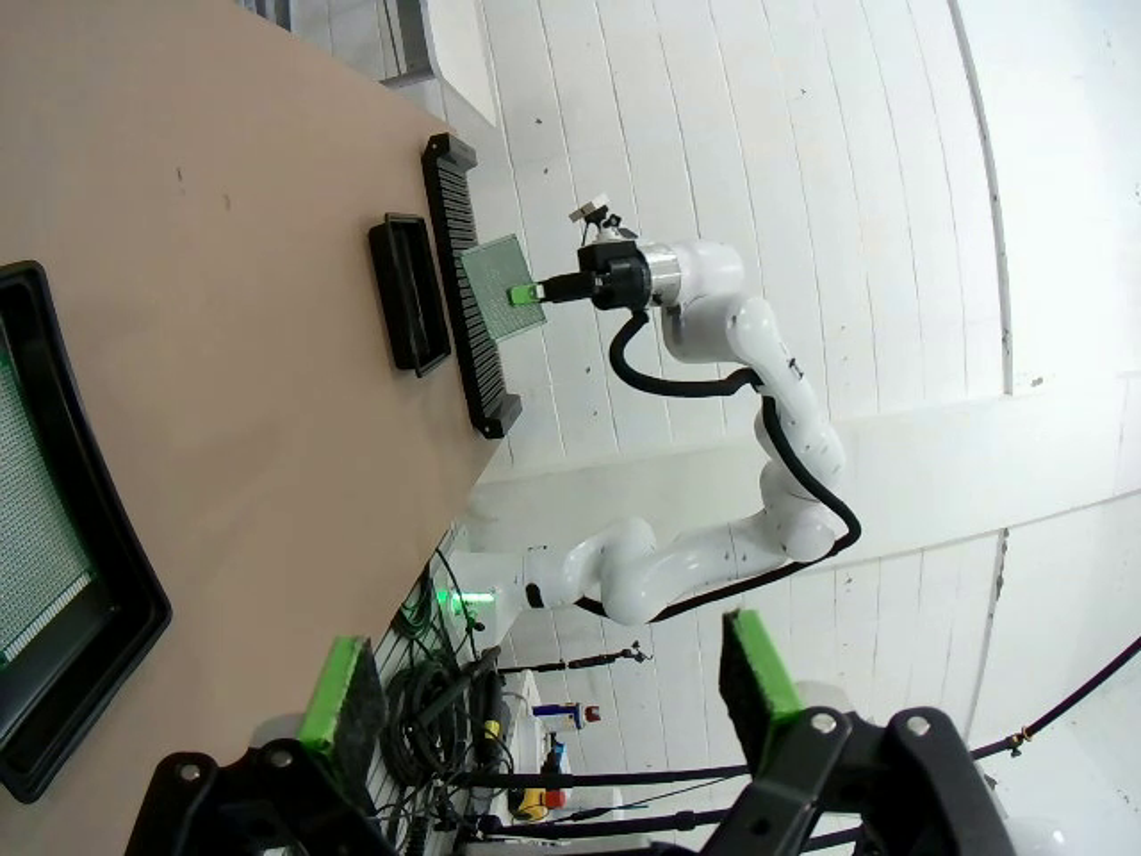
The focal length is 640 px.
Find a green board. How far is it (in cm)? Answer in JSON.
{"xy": [492, 266], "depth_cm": 74.1}
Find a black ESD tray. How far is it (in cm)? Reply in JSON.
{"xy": [61, 682], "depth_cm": 21.5}
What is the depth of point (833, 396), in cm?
203.4
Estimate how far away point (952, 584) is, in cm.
219.4
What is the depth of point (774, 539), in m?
1.031
